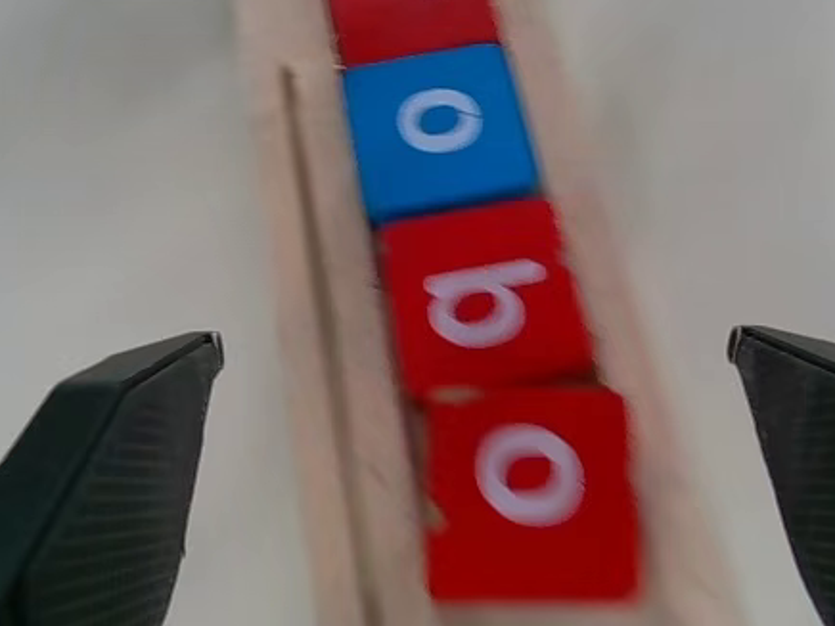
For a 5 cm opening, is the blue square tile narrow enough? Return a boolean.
true
